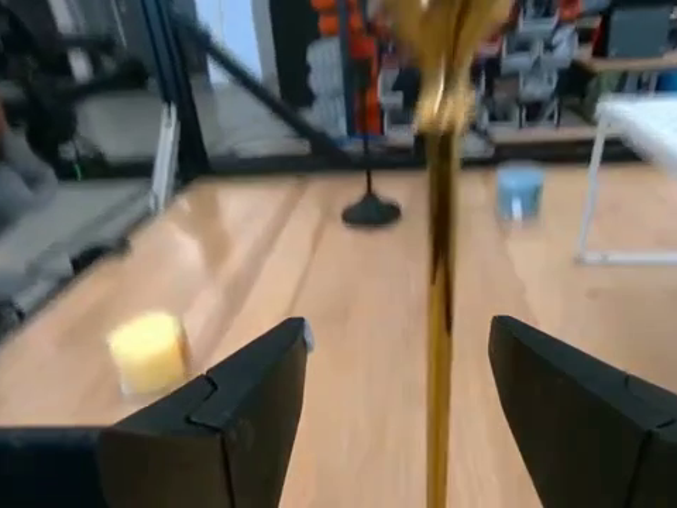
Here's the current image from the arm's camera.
[request] If the small yellow candle were pushed to the gold holder at [440, 27], would it move closer to the viewer or farther from the viewer?
[reply] closer
[request] To get to the small yellow candle in this view, which way must the gold holder at [440, 27] slide, left or right?
[reply] left
[request] Given the small yellow candle, is the gold holder at [440, 27] down or up from it in the picture?
[reply] up
